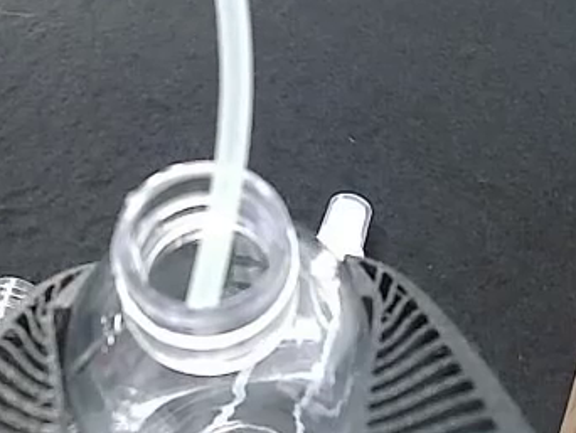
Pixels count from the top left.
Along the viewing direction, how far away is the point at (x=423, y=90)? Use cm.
34.5 cm.
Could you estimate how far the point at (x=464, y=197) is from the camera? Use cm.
31.0 cm.
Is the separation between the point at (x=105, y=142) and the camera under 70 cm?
Yes.
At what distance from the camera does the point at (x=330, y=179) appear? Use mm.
317 mm.
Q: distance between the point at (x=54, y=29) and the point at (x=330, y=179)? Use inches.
6.5 in.
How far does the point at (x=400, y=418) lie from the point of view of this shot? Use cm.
9.6 cm.
